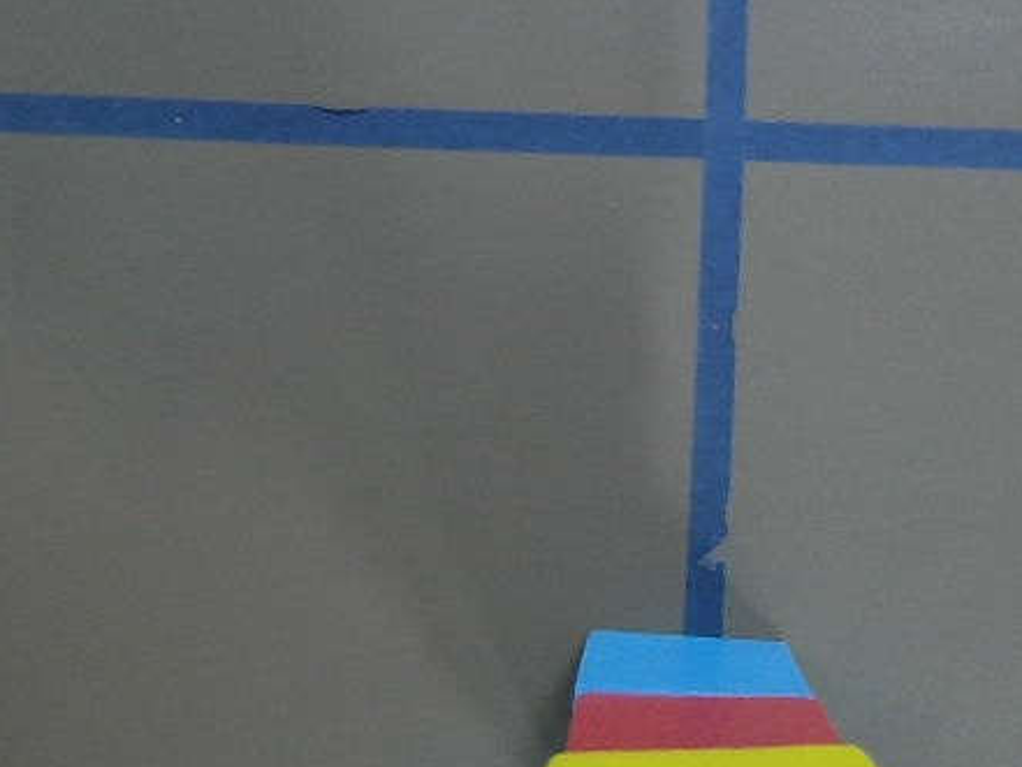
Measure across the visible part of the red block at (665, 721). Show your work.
Real size ≈ 4.7 cm
Opposite edges: (573, 721), (828, 721)
Size in pixels = 828 - 573 = 255 px
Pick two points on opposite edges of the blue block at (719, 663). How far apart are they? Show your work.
Real size ≈ 4.8 cm
Opposite edges: (580, 663), (796, 663)
Size in pixels = 796 - 580 = 216 px
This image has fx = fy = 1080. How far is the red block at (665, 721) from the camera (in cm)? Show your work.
Distance = focal length × real size / size in pixels = 1080 × 4.7 / 255 = 19.9 cm
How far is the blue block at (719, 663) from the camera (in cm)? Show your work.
Distance = focal length × real size / size in pixels = 1080 × 4.8 / 216 = 24.0 cm
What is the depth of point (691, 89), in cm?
26.7
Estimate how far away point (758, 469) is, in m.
0.269
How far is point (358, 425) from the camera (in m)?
0.269
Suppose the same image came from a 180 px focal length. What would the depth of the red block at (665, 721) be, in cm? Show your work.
Distance = focal length × real size / size in pixels = 180 × 4.7 / 255 = 3.3 cm
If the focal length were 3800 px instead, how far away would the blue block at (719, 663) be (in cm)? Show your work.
Distance = focal length × real size / size in pixels = 3800 × 4.8 / 216 = 84.4 cm
